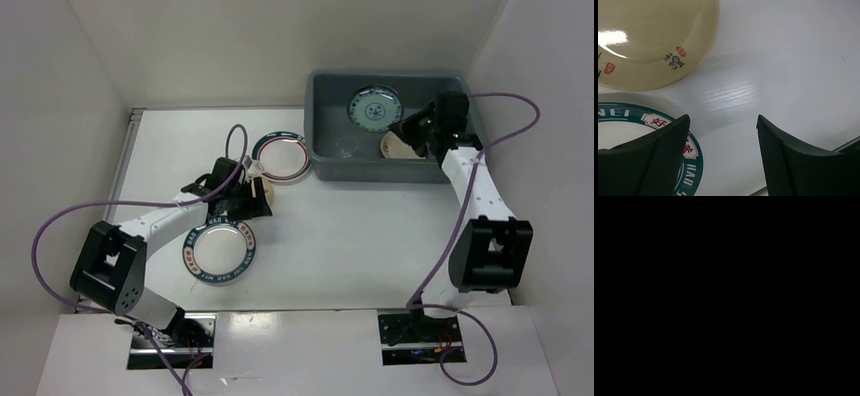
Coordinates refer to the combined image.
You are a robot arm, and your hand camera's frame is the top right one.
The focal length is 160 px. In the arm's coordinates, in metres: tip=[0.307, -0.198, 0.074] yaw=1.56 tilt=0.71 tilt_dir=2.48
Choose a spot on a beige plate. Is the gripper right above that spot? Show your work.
Beige plate: at (651, 41)
Going straight down, the gripper lands at: (701, 98)
Offset right in the picture ≈ -0.049 m
Offset up in the picture ≈ 0.067 m
Picture right, in the arm's axes = (cos(yaw), sin(yaw)) = (cos(1.56), sin(1.56)) = (0.011, 1.000)
Picture up, in the arm's axes = (-sin(yaw), cos(yaw)) = (-1.000, 0.011)
Move = offset right * picture right + offset up * picture up = -0.049 * (0.011, 1.000) + 0.067 * (-1.000, 0.011) = (-0.068, -0.048) m
Target = tip + move = (0.307, -0.198) + (-0.068, -0.048) = (0.239, -0.246) m
Distance to move = sqrt((-0.068)^2 + (-0.048)^2) = 0.083 m
Lined up (within 0.02 m)? 0.083 >= 0.02, so no
